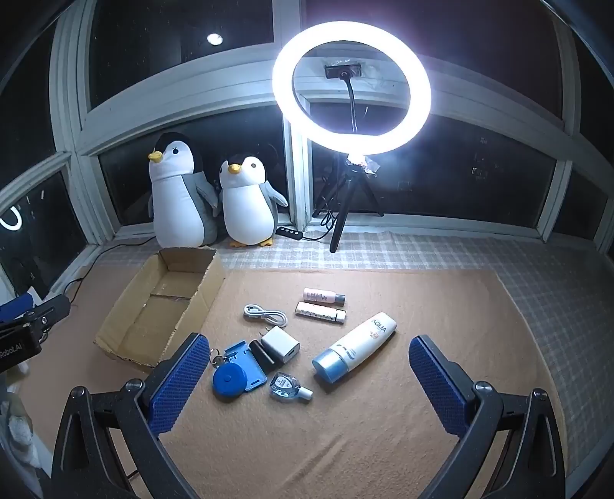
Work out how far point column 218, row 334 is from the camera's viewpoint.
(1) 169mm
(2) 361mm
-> (2) 361mm
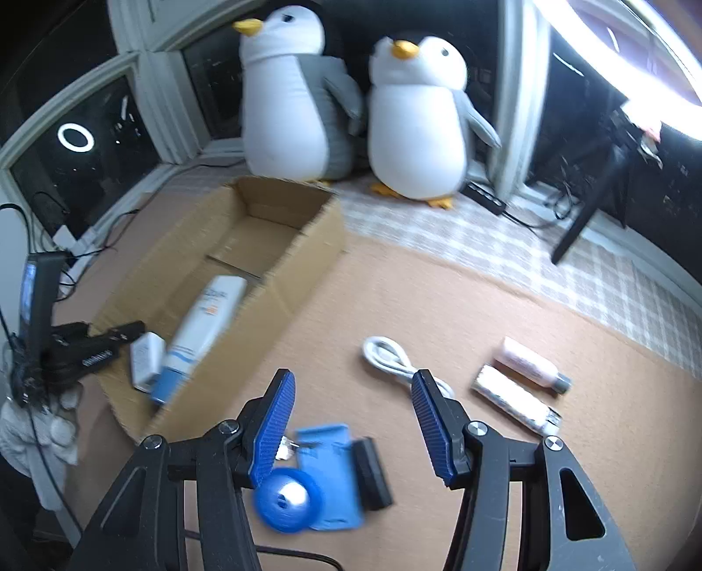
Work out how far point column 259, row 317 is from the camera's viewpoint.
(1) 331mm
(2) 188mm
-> (2) 188mm
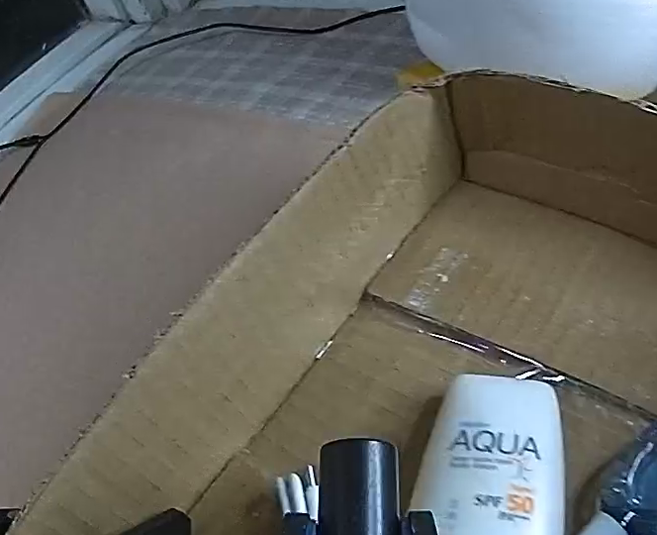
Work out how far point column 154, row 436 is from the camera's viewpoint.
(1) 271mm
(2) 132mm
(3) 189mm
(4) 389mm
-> (3) 189mm
